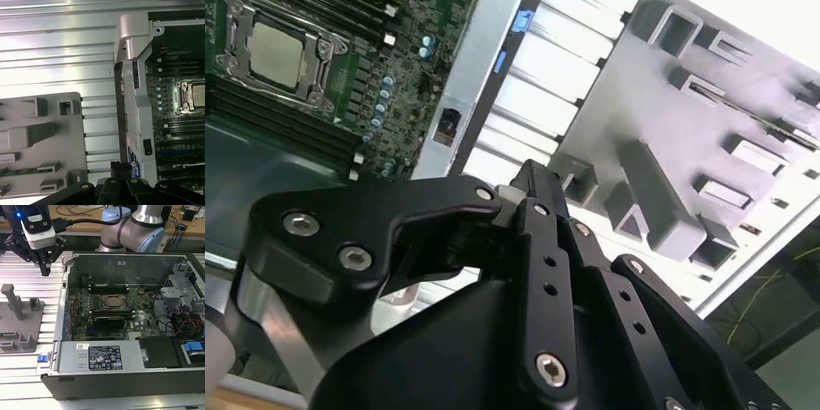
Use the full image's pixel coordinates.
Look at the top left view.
What's the camera's distance to the grey holder at (71, 143)? No need to be exact. Reply in plain English. -> I'd estimate 366 millimetres.
Along the viewing direction, how far away is the spot at (43, 99)? No need to be exact. Reply in plain English. -> 363 millimetres or so.
What's the depth to the spot at (77, 165)? No need to be exact. Reply in plain English. -> 363 millimetres or so.
